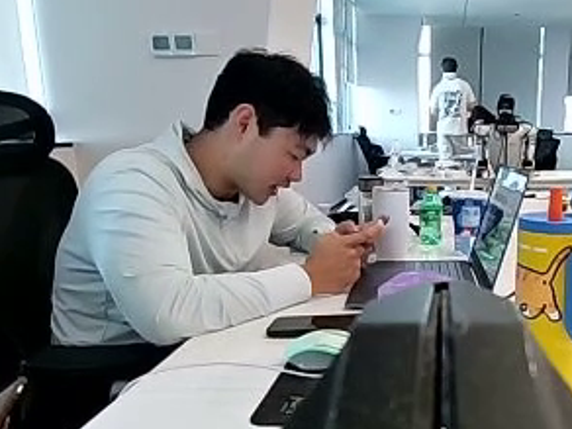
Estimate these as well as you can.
Query: How far does the camera sit from point (210, 310)? I need it in centimetres. Digits only.
Result: 93.2
Query: Checking: how far is point (453, 255) from my camera right now? I need it in centimetres. Digits only.
Result: 133.9
Query: depth of point (279, 136)
I need it in centimetres. Digits only.
Result: 112.4
